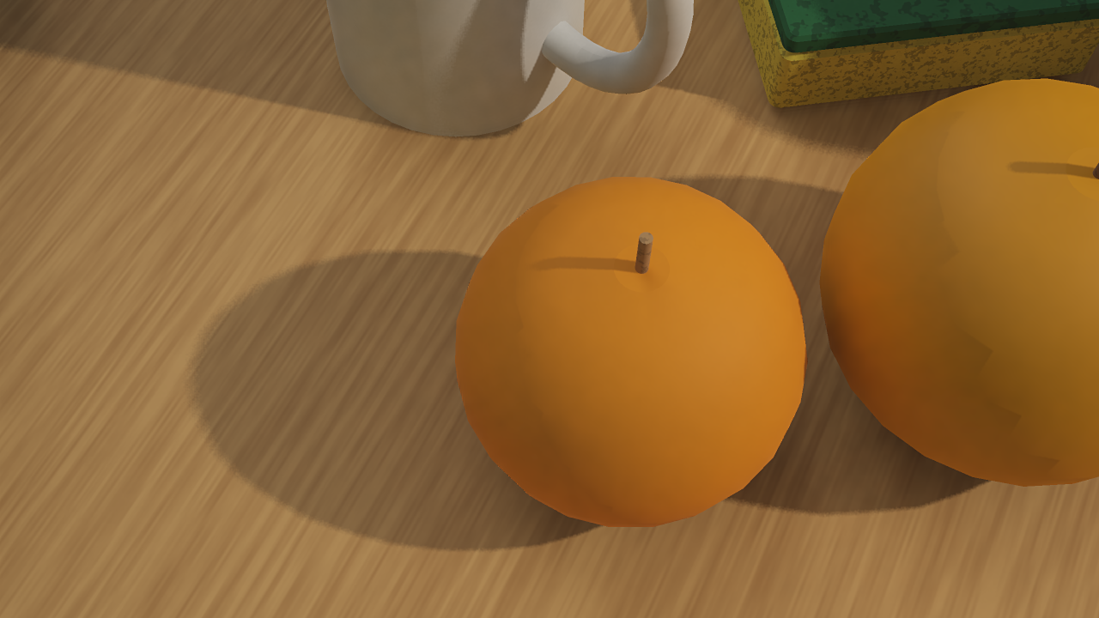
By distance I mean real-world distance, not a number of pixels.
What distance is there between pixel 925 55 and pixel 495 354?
15.4cm

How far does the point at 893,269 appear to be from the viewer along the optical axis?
9.36 inches

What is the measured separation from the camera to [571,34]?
30.7 centimetres

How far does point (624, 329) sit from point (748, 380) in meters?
0.025

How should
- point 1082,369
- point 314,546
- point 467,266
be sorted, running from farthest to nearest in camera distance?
1. point 467,266
2. point 314,546
3. point 1082,369

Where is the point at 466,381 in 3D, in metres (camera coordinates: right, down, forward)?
(-0.016, 0.014, 0.246)

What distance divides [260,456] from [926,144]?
157 mm

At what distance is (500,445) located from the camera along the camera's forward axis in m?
0.242

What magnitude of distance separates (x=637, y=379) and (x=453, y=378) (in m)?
0.078

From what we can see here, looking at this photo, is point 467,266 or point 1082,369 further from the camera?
point 467,266

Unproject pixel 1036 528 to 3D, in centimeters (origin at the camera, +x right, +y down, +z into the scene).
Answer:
(10.7, 4.8, 27.6)

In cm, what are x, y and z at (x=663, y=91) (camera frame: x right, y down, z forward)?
(3.0, -5.8, 33.4)

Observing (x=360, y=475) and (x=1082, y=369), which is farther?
(x=360, y=475)

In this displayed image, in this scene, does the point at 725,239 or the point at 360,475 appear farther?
the point at 360,475

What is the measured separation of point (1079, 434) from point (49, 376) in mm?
221

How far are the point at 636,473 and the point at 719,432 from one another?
0.017m

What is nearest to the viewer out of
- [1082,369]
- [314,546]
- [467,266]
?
[1082,369]

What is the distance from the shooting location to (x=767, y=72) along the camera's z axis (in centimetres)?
32.8

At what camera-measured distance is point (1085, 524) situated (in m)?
0.276

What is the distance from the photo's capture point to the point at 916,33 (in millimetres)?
311

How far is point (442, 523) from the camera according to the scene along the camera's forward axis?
10.81 inches

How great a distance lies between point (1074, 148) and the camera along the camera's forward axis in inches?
9.08

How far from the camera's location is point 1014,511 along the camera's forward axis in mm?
278
